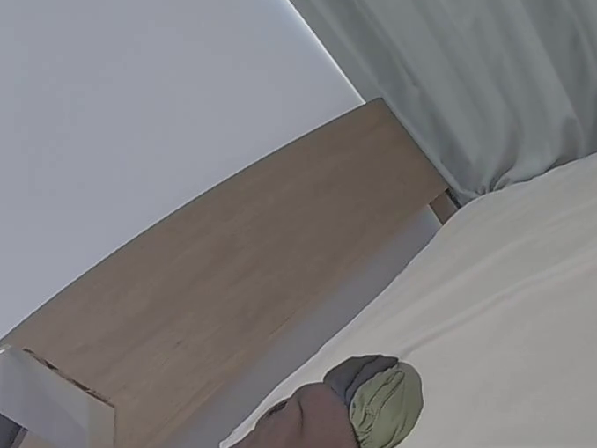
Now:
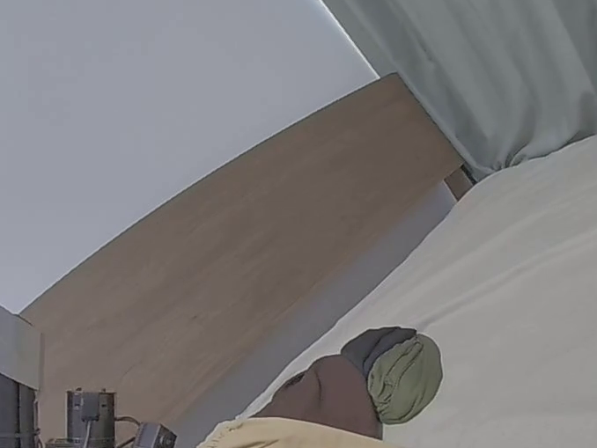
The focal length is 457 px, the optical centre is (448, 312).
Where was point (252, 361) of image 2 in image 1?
[236, 386]
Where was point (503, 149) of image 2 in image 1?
[487, 173]
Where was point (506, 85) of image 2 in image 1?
[490, 111]
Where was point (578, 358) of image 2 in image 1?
[557, 388]
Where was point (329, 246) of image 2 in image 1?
[314, 271]
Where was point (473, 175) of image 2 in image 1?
[457, 200]
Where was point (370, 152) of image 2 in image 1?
[355, 177]
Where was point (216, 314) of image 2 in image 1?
[200, 340]
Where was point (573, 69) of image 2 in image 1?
[556, 95]
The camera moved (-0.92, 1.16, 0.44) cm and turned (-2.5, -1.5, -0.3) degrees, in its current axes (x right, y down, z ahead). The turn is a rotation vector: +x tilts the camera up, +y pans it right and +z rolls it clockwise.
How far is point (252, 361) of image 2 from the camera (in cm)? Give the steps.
In image 1: (236, 386)
Lens distortion: too large to triangulate
Depth ≈ 103.7 cm
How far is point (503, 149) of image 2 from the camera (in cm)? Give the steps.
In image 1: (487, 173)
Lens distortion: small
With the camera's turn undone = (487, 173) rotated by (2.5, 1.5, 0.3) degrees = (501, 151)
Disparity in x = 501 − 503 = -2 px, too small to triangulate
Depth ≈ 140.5 cm
